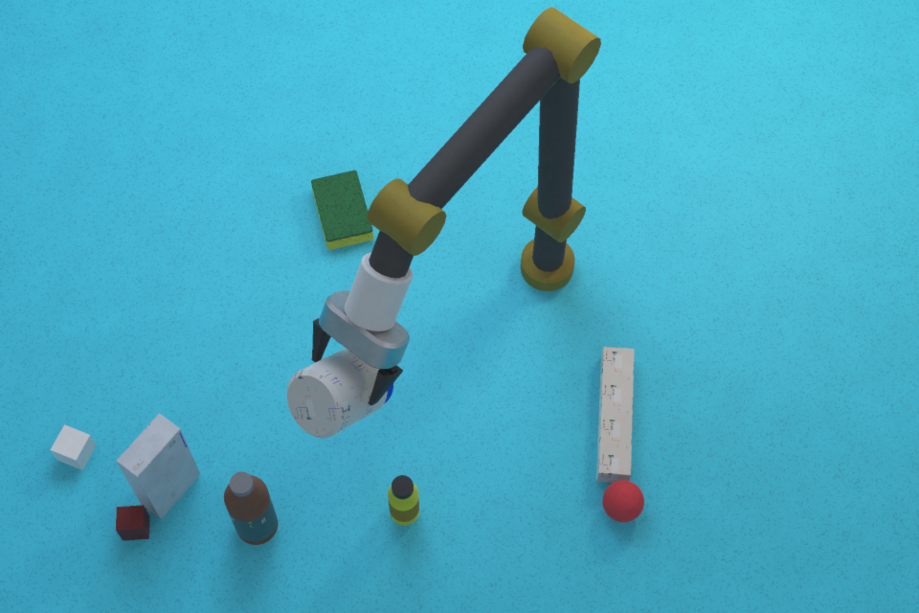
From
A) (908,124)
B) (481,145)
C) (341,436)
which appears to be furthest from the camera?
(908,124)

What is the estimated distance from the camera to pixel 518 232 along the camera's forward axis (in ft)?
7.50

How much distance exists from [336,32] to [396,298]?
0.86m

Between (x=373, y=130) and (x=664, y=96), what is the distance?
0.48 m

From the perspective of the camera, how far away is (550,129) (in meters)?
1.85

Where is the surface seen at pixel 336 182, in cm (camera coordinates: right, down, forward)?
(-19.1, -19.2, 228.6)

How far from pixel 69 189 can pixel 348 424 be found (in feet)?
2.55

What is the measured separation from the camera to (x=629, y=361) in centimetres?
214.9

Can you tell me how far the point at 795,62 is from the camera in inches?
95.64

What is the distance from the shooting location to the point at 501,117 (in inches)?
66.22

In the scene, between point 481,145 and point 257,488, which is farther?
point 257,488

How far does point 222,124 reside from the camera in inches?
93.32

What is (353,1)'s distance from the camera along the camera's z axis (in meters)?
2.48

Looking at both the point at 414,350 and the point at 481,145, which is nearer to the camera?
the point at 481,145

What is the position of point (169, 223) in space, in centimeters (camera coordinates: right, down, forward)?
(-45.0, -12.9, 228.9)

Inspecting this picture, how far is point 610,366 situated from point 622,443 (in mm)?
121

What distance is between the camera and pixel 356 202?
7.447ft
